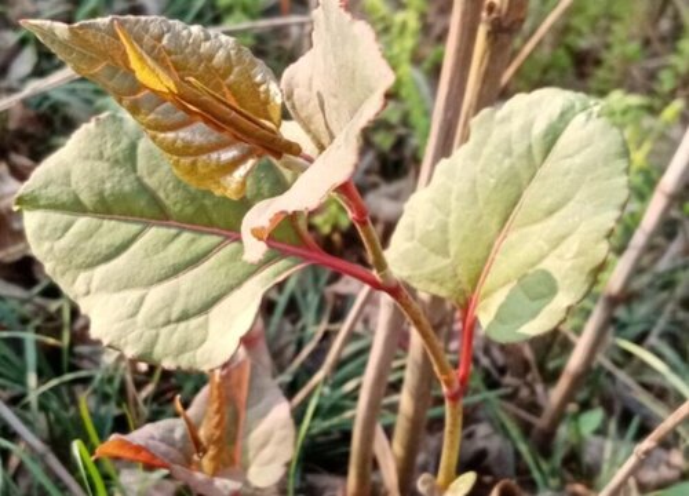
- measured depth of the main stem located at (420, 329) (mm): 411
- the brown stick located at (335, 347) camera distance (mm): 580
- distance from the brown stick located at (335, 347) to the leaf midrib located at (511, 218) (mm): 180
- further back: the reddish stem located at (332, 265) or the point at (681, 329): point at (681, 329)
- depth reading for the leaf midrib located at (511, 218) (mm): 412
- the main stem located at (420, 329) distance from the reddish stem located at (332, 265) (mm): 28
